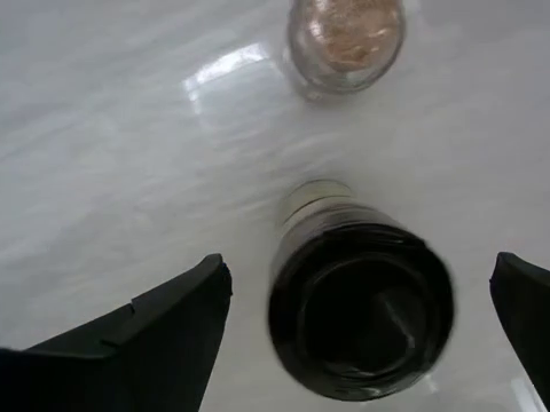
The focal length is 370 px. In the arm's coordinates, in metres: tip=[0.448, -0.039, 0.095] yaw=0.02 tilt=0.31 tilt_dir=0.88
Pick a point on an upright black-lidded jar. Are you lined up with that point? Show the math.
Upright black-lidded jar: pixel (360, 308)
Going straight down, the gripper lands at: (360, 273)
Offset right in the picture: about -0.006 m
Offset up in the picture: about -0.002 m
Picture right, in the arm's axes = (cos(yaw), sin(yaw)) = (cos(0.02), sin(0.02)) = (1.000, 0.020)
Picture up, in the arm's axes = (-sin(yaw), cos(yaw)) = (-0.020, 1.000)
Move = offset right * picture right + offset up * picture up = -0.006 * (1.000, 0.020) + (-0.002) * (-0.020, 1.000) = (-0.006, -0.002) m
New position = tip + move = (0.448, -0.039) + (-0.006, -0.002) = (0.442, -0.041) m
Distance to move = sqrt((-0.006)^2 + (-0.002)^2) = 0.006 m
Lined up (within 0.02 m)? 0.006 < 0.02, so yes
